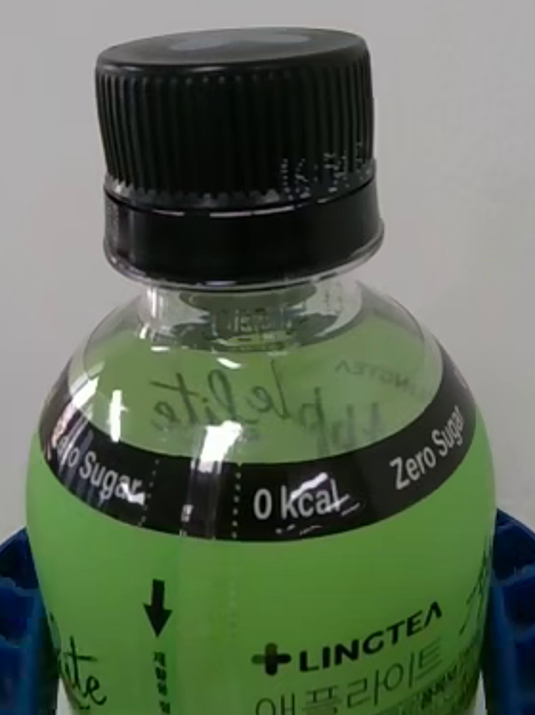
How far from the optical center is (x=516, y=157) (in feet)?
0.700

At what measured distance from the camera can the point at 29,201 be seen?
33.1 centimetres

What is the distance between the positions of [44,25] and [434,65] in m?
0.159

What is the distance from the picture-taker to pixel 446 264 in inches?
9.49

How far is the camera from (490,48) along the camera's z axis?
0.668ft

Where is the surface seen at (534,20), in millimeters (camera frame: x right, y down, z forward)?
(72, -91, 194)

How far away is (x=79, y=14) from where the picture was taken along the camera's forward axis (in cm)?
27.1

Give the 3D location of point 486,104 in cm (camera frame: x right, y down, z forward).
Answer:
(6.3, -7.3, 21.1)

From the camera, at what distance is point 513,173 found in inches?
8.51

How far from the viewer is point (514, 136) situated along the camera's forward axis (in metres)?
0.211

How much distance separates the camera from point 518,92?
0.205 metres

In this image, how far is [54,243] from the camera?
33.7 centimetres

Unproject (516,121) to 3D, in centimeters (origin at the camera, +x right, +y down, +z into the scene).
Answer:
(7.1, -6.7, 20.9)
